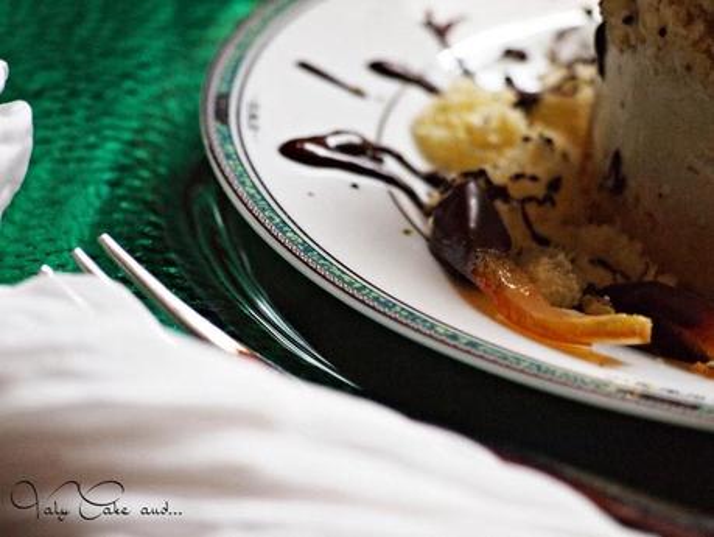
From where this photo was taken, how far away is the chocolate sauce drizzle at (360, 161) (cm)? 65.3 cm
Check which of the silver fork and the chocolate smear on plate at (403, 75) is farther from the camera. the chocolate smear on plate
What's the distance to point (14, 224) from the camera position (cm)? 57.8 cm
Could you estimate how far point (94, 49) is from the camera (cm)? 70.5 cm
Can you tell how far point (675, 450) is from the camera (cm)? 51.9 cm
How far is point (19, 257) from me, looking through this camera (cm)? 56.1 cm
